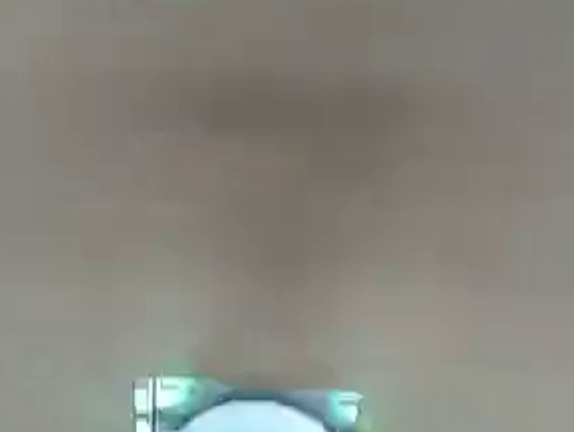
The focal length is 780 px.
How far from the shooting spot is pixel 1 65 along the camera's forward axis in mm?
498

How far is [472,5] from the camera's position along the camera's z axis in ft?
1.550

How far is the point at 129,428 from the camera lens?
2.272 feet

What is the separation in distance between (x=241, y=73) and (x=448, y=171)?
6.19 inches

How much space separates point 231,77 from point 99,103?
0.090 m

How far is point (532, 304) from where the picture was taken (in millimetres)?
602

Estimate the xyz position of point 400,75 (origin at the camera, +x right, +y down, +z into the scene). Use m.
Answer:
(0.072, -0.089, 0.498)

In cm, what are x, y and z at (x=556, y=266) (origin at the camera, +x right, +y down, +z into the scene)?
(20.2, 3.8, 58.2)

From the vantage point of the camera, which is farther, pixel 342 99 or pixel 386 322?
pixel 386 322

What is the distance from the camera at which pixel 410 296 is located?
600 mm

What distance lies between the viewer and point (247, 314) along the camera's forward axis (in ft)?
2.008

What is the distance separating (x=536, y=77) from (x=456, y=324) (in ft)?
0.695

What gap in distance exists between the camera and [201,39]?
48.7cm

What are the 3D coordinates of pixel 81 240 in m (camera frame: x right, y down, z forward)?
(-0.153, 0.018, 0.575)

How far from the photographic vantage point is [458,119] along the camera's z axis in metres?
0.515

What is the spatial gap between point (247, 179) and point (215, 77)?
0.079 metres

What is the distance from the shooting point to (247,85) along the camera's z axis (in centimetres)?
50.3

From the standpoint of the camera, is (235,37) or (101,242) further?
(101,242)

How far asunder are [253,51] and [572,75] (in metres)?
0.203

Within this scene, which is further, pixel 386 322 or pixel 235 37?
pixel 386 322

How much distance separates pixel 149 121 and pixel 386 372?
290 mm
